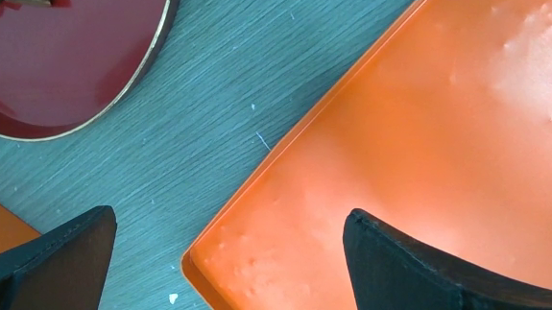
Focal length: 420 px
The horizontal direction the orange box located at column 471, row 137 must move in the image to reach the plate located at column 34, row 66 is left.
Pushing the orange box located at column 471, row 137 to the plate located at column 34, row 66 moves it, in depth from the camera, farther
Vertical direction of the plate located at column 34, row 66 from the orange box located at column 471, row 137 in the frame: up
